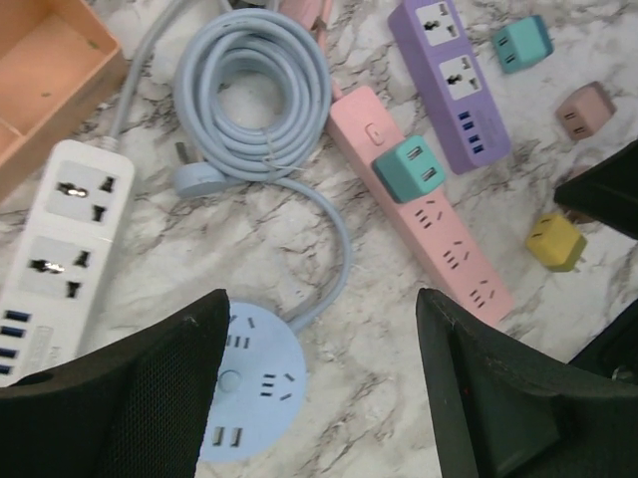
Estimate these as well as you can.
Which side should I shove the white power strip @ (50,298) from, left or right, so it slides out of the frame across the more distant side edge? left
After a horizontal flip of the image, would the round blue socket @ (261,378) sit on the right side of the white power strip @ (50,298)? no
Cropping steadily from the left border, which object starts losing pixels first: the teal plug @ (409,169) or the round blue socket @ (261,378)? the round blue socket
